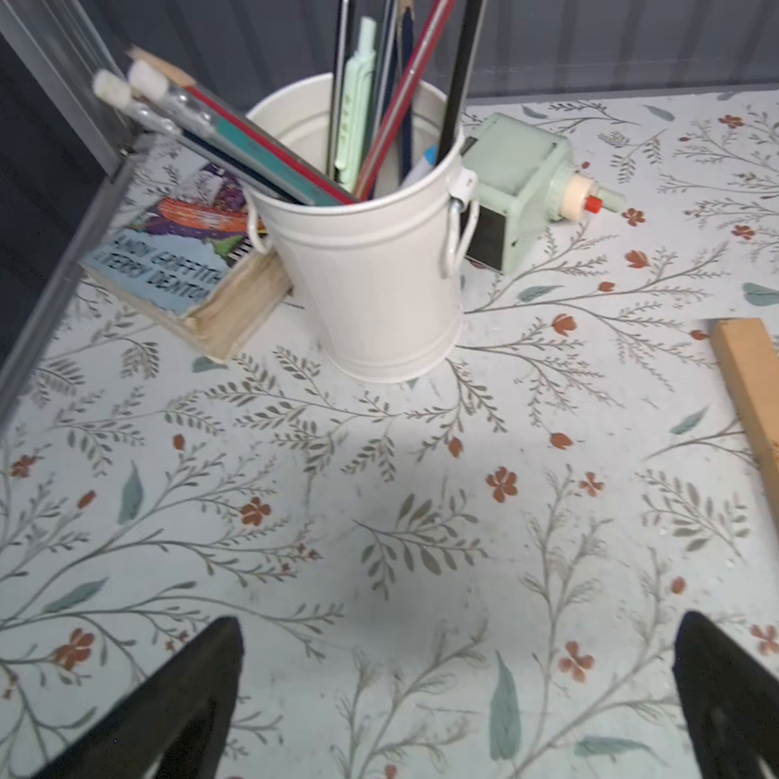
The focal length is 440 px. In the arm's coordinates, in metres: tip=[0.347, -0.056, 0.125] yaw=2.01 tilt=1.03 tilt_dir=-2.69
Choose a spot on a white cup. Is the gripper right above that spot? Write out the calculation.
White cup: at (378, 269)
Going straight down, the gripper lands at: (465, 658)
Gap right in the image: about -0.033 m
Gap up in the image: about 0.132 m
Image right, in the arm's axes = (cos(yaw), sin(yaw)) = (cos(2.01), sin(2.01)) = (-0.425, 0.905)
Image up, in the arm's axes = (-sin(yaw), cos(yaw)) = (-0.905, -0.425)
Move = gap right * image right + gap up * image up = -0.033 * (-0.425, 0.905) + 0.132 * (-0.905, -0.425) = (-0.105, -0.086) m
New position = tip + move = (0.347, -0.056) + (-0.105, -0.086) = (0.242, -0.142) m
Distance to move = sqrt((-0.105)^2 + (-0.086)^2) = 0.136 m
Lined up (within 0.02 m)? 0.136 >= 0.02, so no
